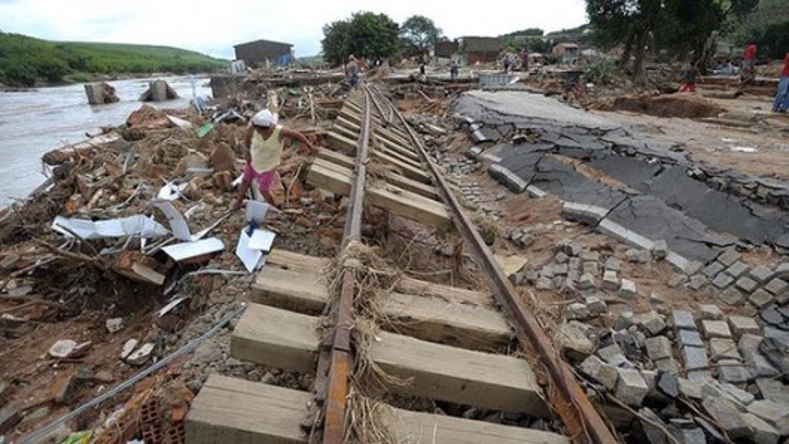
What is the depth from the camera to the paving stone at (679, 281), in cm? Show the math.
Opposite edges: (668, 280), (689, 280)
Actual size across the line of sight ≈ 16.9 cm
Size in the image = 689 − 668 = 21 px
Focal length ≈ 470 px
Distance = focal length × actual size / size in the image = 470 × 16.9 / 21 = 378.2 cm
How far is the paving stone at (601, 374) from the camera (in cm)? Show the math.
Opposite edges: (580, 363), (616, 384)
Actual size across the line of sight ≈ 20.5 cm
Size in the image = √((616 − 580)² + (384 − 363)²) = 42 px
Distance = focal length × actual size / size in the image = 470 × 20.5 / 42 = 229.4 cm
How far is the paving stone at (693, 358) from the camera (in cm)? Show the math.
Opposite edges: (682, 358), (709, 358)
Actual size across the line of sight ≈ 16.1 cm
Size in the image = 709 − 682 = 27 px
Distance = focal length × actual size / size in the image = 470 × 16.1 / 27 = 280.3 cm
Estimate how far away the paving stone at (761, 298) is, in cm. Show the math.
Opposite edges: (752, 304), (769, 292)
Actual size across the line of sight ≈ 14.8 cm
Size in the image = √((769 − 752)² + (304 − 292)²) = 21 px
Distance = focal length × actual size / size in the image = 470 × 14.8 / 21 = 331.2 cm
